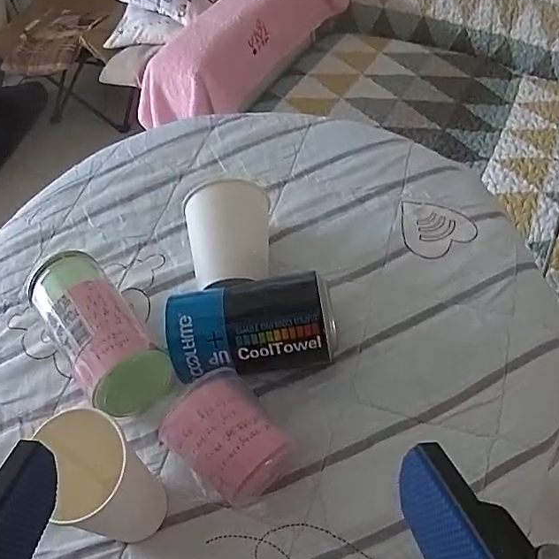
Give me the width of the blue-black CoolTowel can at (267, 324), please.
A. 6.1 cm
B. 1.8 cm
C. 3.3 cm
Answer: A. 6.1 cm
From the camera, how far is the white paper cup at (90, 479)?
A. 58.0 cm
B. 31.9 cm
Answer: B. 31.9 cm
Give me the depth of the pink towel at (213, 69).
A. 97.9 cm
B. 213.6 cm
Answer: A. 97.9 cm
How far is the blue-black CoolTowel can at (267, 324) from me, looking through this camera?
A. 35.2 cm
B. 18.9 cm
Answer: A. 35.2 cm
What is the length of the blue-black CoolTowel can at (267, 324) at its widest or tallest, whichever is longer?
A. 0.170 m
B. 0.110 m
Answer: B. 0.110 m
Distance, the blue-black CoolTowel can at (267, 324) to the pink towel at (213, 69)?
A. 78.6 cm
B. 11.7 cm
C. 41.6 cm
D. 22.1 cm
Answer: A. 78.6 cm
